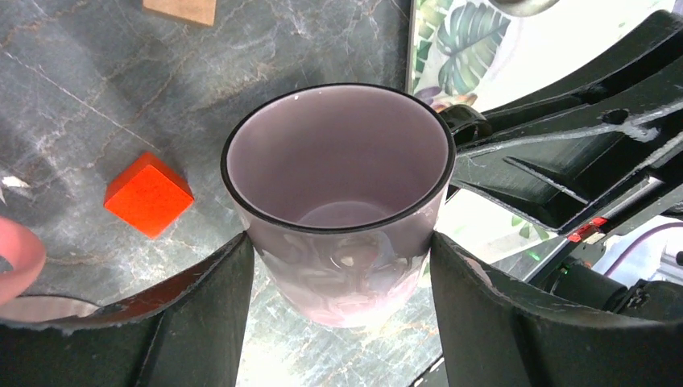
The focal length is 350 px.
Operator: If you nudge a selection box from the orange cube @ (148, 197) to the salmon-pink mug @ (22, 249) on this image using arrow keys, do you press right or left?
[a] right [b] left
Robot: [b]
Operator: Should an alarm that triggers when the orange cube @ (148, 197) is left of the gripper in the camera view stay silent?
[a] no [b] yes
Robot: [a]
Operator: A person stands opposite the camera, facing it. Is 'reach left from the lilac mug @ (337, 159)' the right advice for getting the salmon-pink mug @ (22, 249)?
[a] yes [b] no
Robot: [b]
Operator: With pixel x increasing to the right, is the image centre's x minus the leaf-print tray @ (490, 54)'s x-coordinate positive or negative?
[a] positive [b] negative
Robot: [b]
